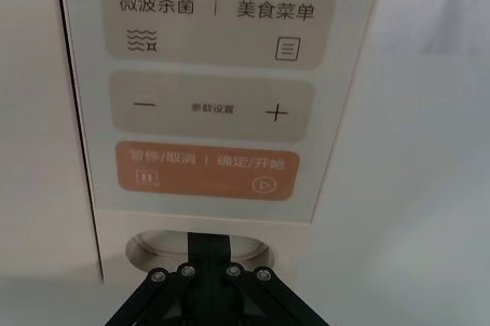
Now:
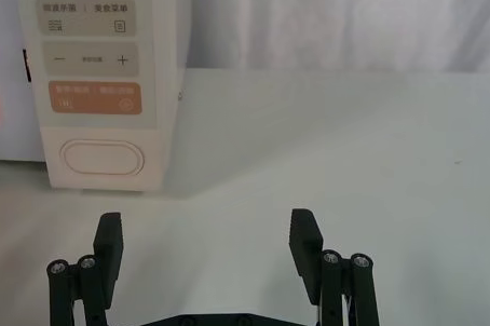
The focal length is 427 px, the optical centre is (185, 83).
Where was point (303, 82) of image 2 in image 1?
[420, 77]
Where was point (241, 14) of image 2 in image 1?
out of view
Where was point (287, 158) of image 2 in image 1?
[448, 215]
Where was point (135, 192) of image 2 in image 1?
hidden
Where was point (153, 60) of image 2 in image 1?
[340, 116]
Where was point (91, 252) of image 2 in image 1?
out of view
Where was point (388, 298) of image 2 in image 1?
out of view
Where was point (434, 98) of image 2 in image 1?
out of view
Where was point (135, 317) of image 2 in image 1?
out of view
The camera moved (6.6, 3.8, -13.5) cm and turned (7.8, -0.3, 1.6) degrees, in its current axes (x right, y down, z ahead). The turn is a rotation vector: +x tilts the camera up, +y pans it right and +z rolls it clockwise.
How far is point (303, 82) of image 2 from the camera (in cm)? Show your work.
Same point in image 1: (420, 77)
Lens distortion: small
With the camera's turn undone = (420, 77) rotated by (-7.8, 0.3, -1.6) degrees = (425, 129)
Shift in x = 425 − 303 = 122 px
Pixels from centre = 425 − 185 = 240 px
Depth = (focal length × move right − pixels from centre × move ahead) / shift = (427 × 6.6 − 240 × (-13.5)) / 122 = (2818.2 − (-3240)) / 122 = 6058.2 / 122 = 49.7 cm
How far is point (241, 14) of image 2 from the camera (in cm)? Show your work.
Same point in image 1: out of view, so can't triangulate
Depth by eye ≈ 57.8 cm
